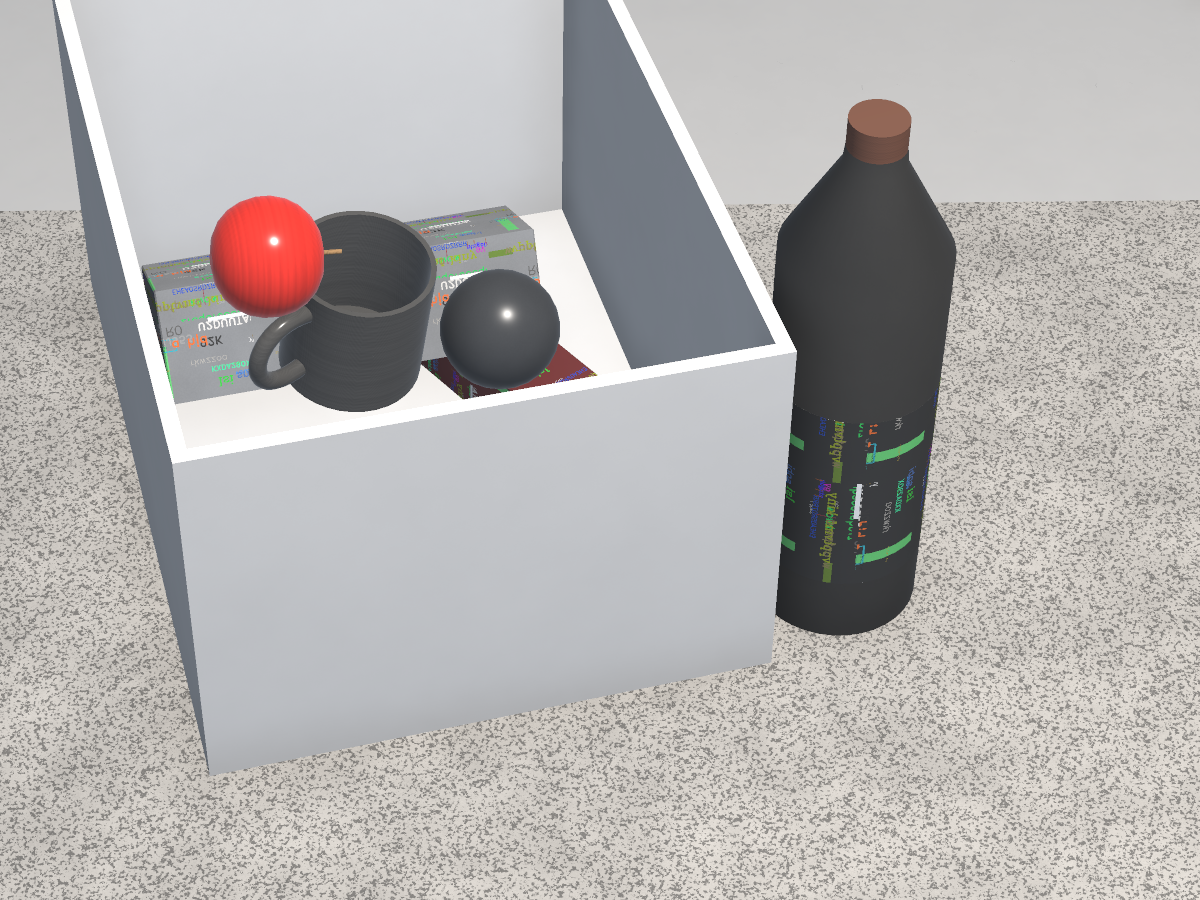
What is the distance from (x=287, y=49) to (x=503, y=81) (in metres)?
0.136

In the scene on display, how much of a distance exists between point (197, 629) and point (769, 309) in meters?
0.316

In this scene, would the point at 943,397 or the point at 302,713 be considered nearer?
the point at 302,713

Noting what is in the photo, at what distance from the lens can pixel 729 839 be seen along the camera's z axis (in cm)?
144.9

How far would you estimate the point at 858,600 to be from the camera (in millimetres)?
1532

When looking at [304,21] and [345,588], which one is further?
[304,21]

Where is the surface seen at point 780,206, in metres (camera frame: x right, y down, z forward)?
(0.113, -0.152, 1.814)

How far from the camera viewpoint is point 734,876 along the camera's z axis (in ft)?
4.699

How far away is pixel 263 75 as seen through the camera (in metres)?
1.672

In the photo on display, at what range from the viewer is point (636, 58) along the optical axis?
155.1 centimetres

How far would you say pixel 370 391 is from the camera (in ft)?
5.153

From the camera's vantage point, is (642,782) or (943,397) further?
(943,397)

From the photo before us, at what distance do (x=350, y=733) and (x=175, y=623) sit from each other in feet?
0.391

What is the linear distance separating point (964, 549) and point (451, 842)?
34.5cm

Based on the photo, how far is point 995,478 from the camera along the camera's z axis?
64.56 inches

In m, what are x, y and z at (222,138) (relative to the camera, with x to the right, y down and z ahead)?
(-0.221, -0.182, 1.694)

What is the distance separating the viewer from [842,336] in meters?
1.405

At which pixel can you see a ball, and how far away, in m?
[500,329], 1.576 m
